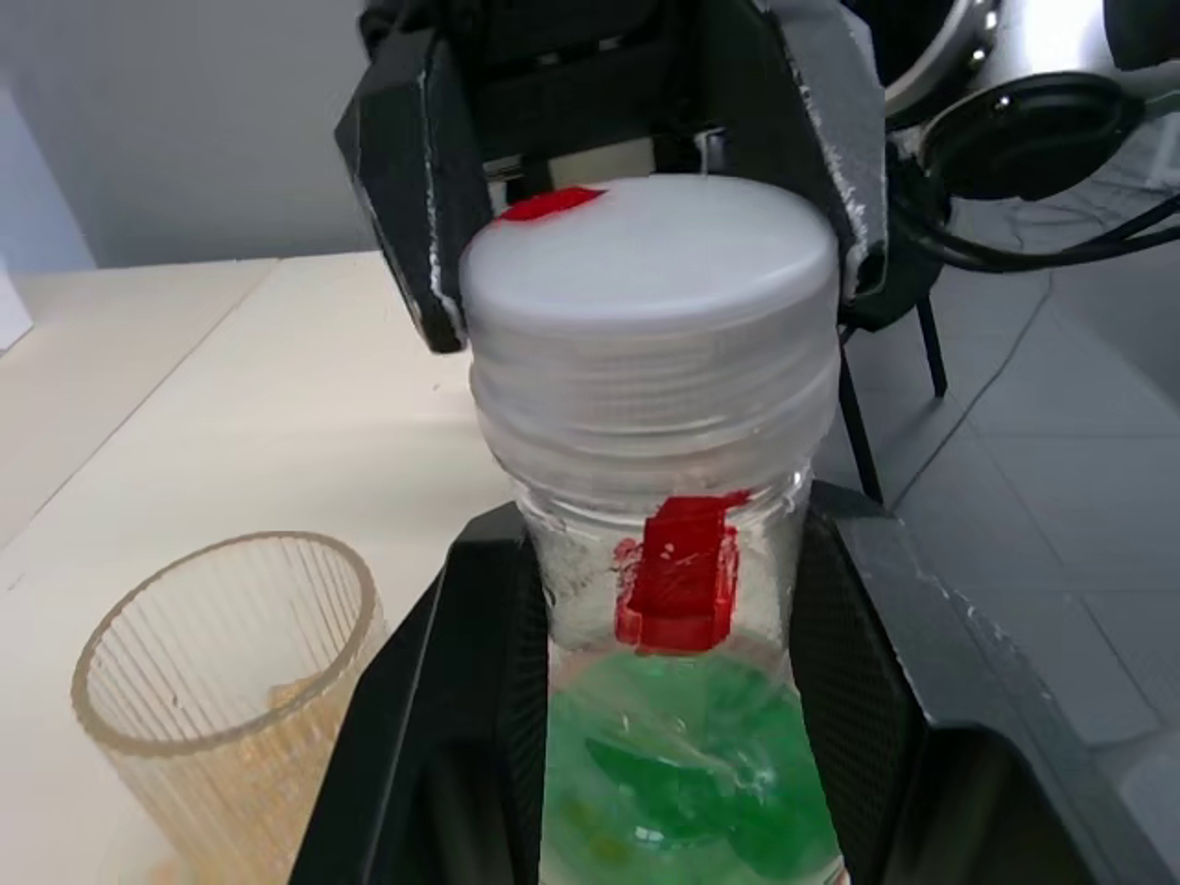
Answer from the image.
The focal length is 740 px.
> Could a parallel gripper set to 1 centimetre close around the white cap? Answer in JSON.
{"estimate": false}
> I'd like the distance from the camera to the white cap. Use centimeters. Answer in JSON.
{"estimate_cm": 5.7}
> Find the distance between the plastic cup near (214, 742) and the camera. Use centimeters. Answer in JSON.
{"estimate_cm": 15.2}
